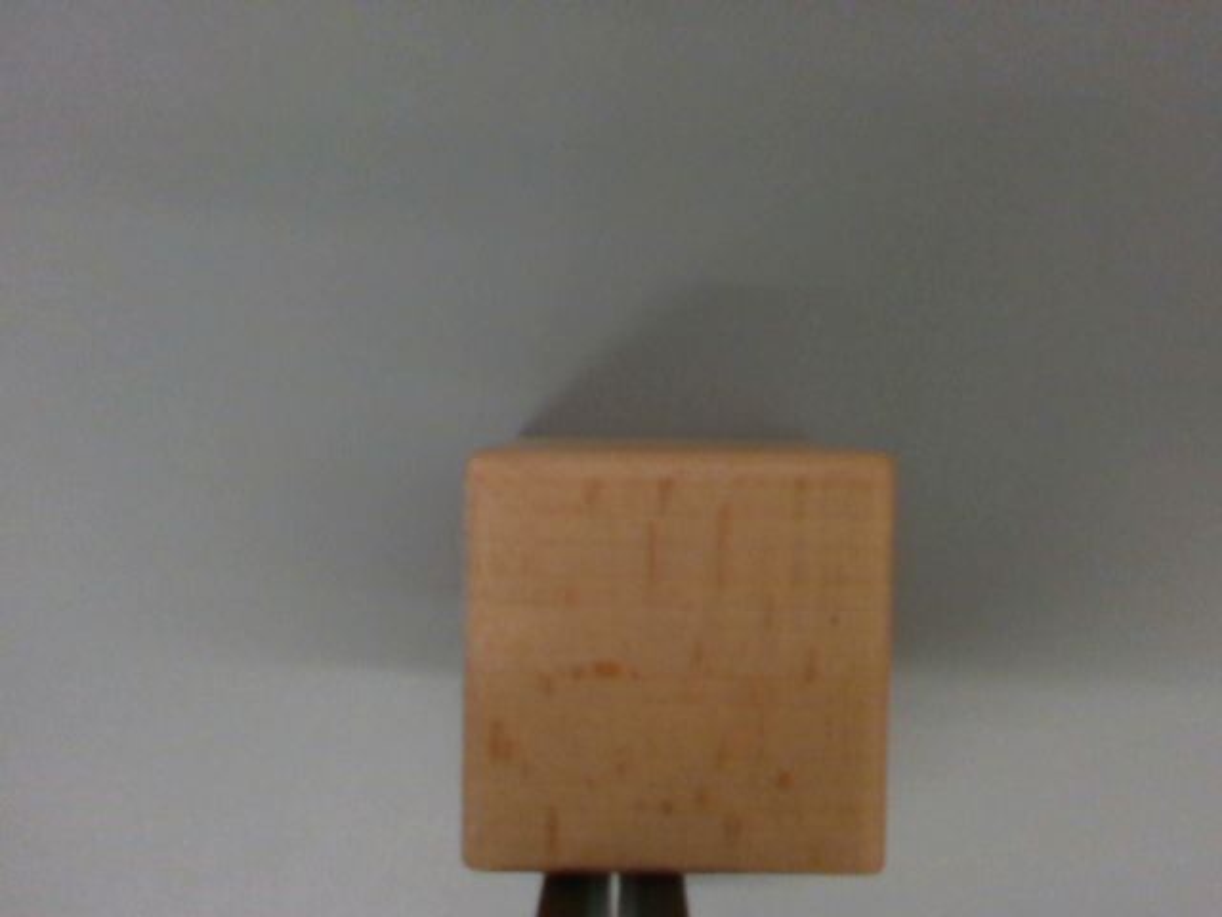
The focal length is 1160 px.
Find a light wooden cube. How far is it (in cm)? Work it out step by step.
Pixel: (680, 658)
Endpoints: (675, 871), (681, 447)
Apparent size = √((681 - 675)² + (871 - 447)²) = 424 px
Real size ≈ 4.1 cm
Depth = focal length · real size / apparent size = 1160 · 4.1 / 424 = 11.2 cm
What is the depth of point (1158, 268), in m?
0.160
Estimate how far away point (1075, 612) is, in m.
0.163
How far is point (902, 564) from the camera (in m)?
0.163
